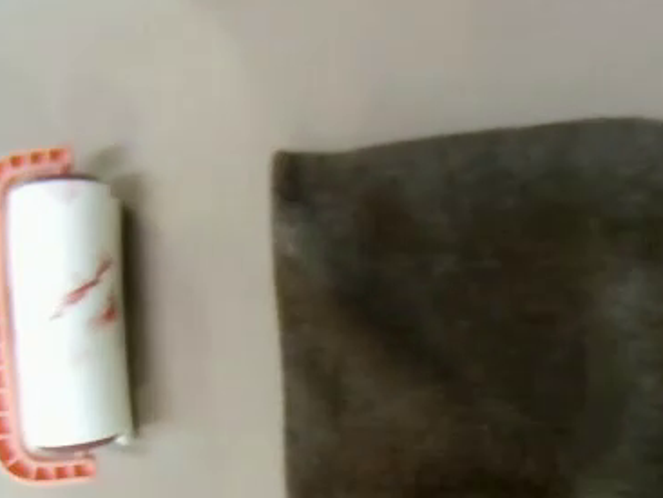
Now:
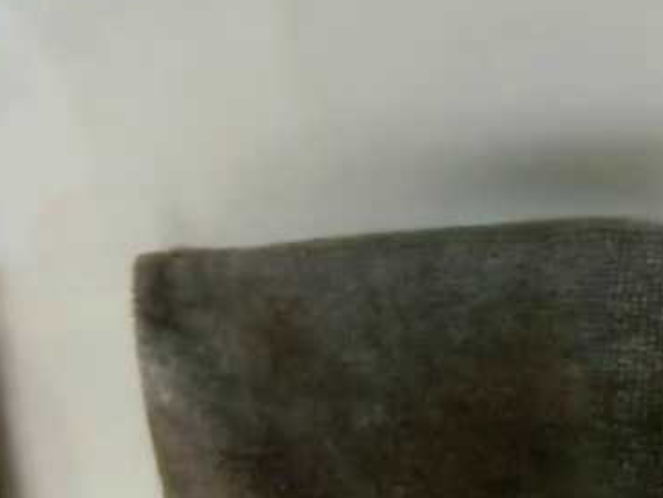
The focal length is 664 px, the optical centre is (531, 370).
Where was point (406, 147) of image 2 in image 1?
[480, 74]
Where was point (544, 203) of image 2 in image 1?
[579, 111]
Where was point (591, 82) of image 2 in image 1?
[614, 25]
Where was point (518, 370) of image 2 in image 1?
[554, 223]
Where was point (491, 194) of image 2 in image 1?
[541, 106]
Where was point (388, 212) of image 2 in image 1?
[466, 120]
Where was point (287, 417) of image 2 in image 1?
[382, 267]
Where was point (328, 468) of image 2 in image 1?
[411, 305]
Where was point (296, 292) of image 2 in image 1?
[395, 174]
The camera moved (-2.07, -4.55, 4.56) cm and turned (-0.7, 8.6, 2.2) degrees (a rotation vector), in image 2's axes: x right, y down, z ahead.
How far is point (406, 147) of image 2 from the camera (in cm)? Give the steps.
In image 1: (480, 74)
Lens distortion: too large to triangulate
Estimated depth ≈ 15.3 cm
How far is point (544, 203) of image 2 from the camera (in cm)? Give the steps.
In image 1: (579, 111)
Lens distortion: too large to triangulate
Estimated depth ≈ 15.3 cm
